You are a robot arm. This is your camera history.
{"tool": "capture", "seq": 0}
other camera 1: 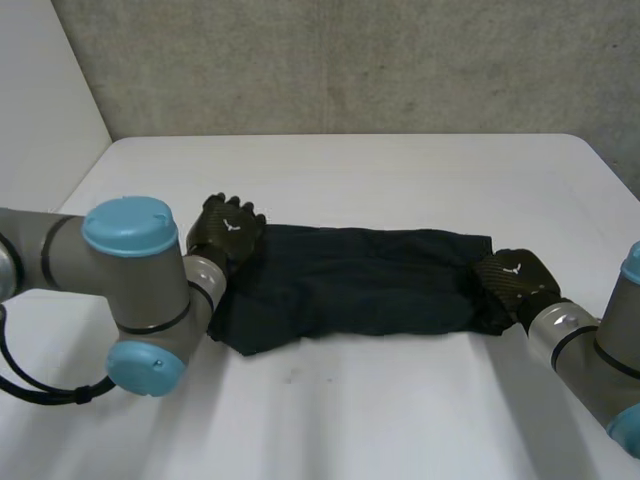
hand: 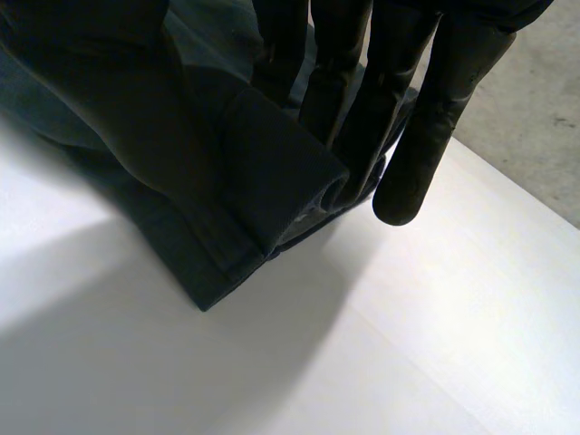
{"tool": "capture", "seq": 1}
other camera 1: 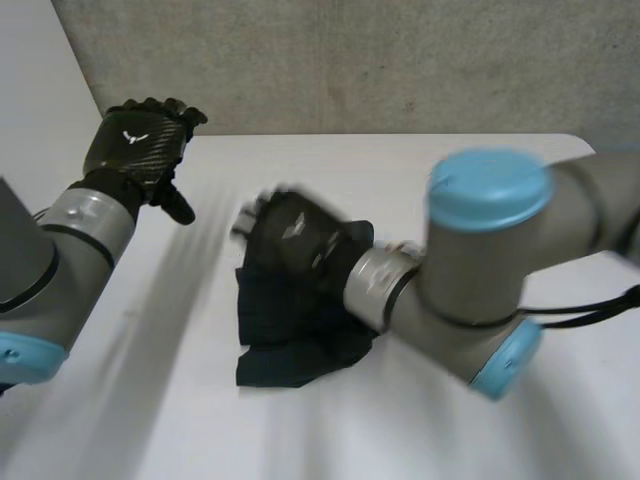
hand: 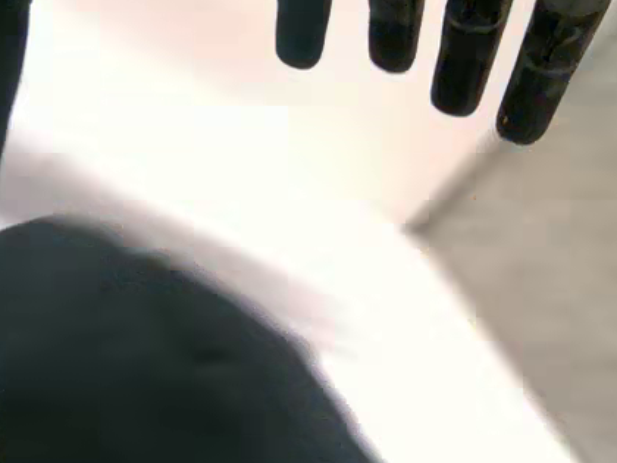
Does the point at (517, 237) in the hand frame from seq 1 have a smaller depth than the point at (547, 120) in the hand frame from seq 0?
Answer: No
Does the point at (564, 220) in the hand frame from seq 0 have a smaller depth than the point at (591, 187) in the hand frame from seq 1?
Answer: Yes
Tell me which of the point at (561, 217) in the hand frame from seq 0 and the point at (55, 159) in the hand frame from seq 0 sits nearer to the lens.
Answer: The point at (55, 159) in the hand frame from seq 0
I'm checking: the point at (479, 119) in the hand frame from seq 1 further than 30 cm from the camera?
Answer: Yes
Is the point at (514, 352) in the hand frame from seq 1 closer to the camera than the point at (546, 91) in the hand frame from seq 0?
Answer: No
